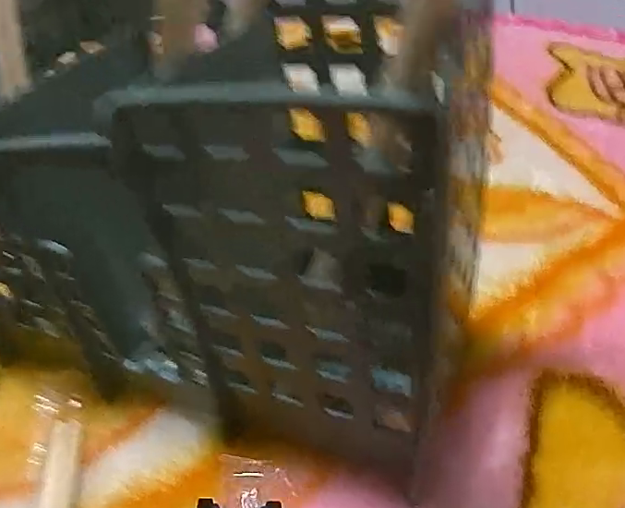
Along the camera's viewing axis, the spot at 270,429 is 15.7 centimeters out.
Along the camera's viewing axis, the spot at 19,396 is 18.4 centimeters out.
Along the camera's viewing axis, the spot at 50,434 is 16.8 centimeters out.
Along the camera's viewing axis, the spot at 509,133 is 29.8 centimeters out.
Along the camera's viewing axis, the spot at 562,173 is 26.3 centimeters out.
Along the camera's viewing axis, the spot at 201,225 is 11.4 centimeters out.
